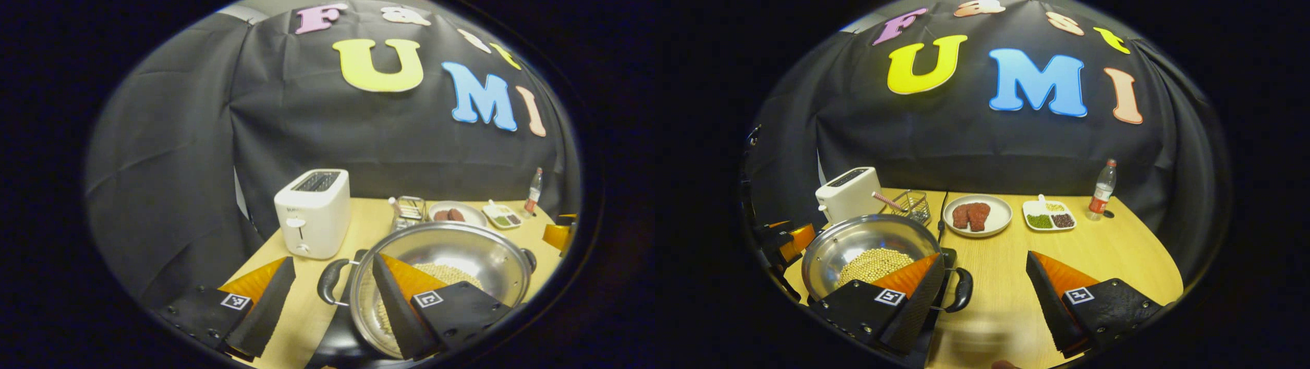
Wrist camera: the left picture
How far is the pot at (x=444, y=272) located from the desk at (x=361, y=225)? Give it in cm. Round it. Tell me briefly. distance from the pot at (x=444, y=272) to the desk at (x=361, y=225) is roughly 30 cm
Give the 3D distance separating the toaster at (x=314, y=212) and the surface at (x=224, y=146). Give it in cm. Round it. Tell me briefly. The 3D distance between the toaster at (x=314, y=212) and the surface at (x=224, y=146) comes to 60 cm.
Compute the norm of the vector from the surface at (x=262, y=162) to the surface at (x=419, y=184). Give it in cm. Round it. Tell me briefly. The surface at (x=262, y=162) and the surface at (x=419, y=184) sit about 64 cm from each other.
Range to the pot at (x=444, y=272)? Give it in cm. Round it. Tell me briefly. The camera is separated from the pot at (x=444, y=272) by 19 cm.
